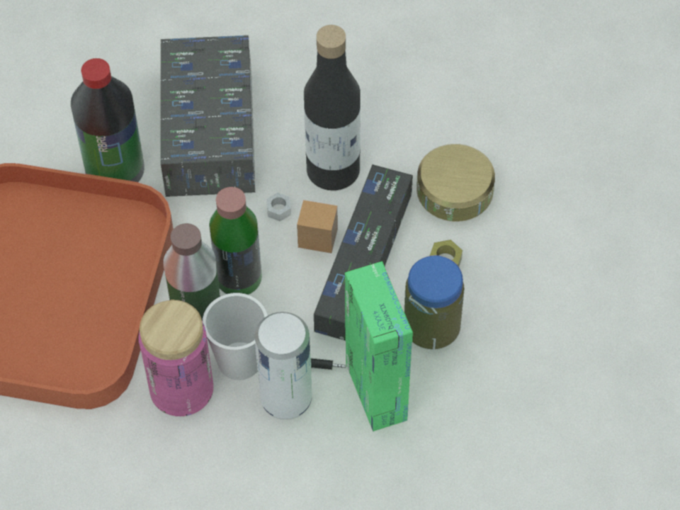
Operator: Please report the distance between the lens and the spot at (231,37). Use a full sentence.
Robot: The photo places the spot at (231,37) at a depth of 2.00 metres.
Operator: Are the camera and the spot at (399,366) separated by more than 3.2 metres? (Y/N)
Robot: N
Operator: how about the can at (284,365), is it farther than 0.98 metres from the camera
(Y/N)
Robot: Y
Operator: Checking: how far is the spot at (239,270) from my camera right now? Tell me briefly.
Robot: The spot at (239,270) sits 1.85 metres from the camera.
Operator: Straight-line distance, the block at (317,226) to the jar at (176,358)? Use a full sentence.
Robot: The jar at (176,358) lies at a distance from the block at (317,226) of about 0.25 metres.
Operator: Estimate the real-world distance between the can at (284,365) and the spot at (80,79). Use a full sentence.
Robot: The real-world distance between the can at (284,365) and the spot at (80,79) is approximately 0.52 metres.
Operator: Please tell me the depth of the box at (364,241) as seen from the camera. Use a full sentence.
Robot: The camera is separated from the box at (364,241) by 1.88 metres.
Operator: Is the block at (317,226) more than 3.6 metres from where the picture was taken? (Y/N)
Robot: N
